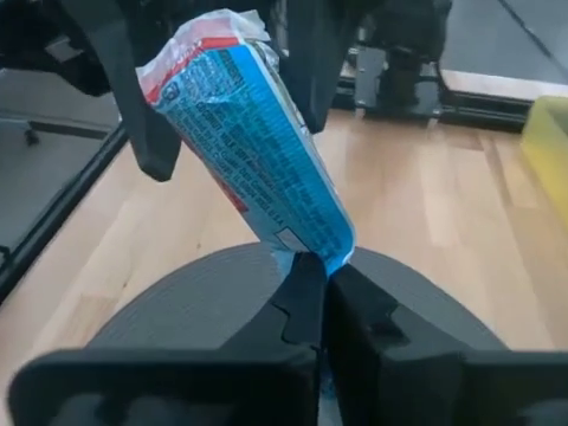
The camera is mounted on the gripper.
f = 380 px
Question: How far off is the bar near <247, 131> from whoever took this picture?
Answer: Estimated at 0.091 meters.

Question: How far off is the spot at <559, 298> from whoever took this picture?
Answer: Estimated at 0.356 meters.

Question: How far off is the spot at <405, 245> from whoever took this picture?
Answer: Estimated at 0.393 meters.

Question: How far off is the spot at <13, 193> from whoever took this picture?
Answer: Estimated at 1.583 meters.

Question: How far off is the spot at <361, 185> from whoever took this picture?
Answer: Estimated at 0.456 meters.

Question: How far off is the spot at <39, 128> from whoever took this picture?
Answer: Estimated at 1.918 meters.

